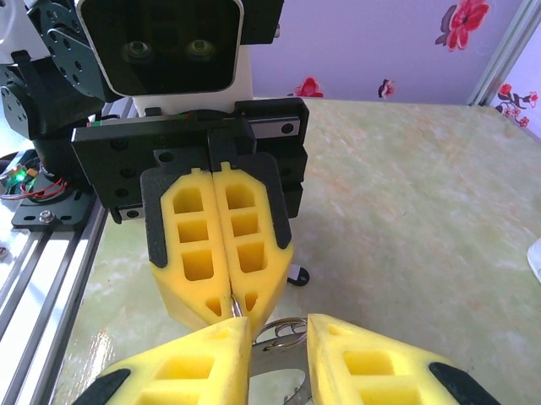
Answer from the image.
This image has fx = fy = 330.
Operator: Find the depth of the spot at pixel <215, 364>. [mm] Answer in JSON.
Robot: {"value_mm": 67}
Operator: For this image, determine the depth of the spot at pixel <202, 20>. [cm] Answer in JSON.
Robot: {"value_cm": 9.8}
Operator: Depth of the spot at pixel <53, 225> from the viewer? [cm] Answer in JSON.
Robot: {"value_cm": 33.9}
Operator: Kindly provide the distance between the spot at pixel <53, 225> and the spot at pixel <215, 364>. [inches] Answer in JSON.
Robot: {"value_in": 13.7}
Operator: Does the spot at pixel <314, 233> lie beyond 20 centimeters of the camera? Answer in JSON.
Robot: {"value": true}
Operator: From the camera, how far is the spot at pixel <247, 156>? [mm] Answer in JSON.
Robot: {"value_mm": 134}
